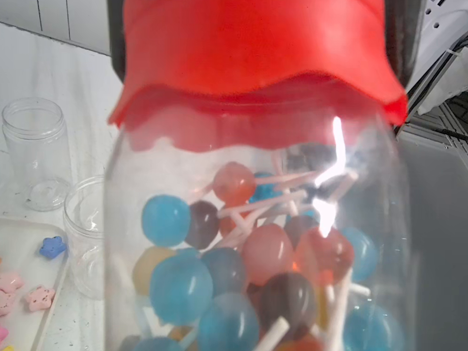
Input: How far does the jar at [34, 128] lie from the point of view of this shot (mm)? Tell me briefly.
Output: The depth of the jar at [34, 128] is 326 mm.
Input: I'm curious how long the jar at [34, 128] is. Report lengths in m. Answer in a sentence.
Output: The span of the jar at [34, 128] along its longest direction is 0.127 m.
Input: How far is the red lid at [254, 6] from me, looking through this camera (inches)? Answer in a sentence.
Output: Relative to the camera, the red lid at [254, 6] sits at a depth of 2.0 in.
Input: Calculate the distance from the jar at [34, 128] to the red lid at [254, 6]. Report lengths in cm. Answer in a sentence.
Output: The actual distance between the jar at [34, 128] and the red lid at [254, 6] is close to 35.8 cm.
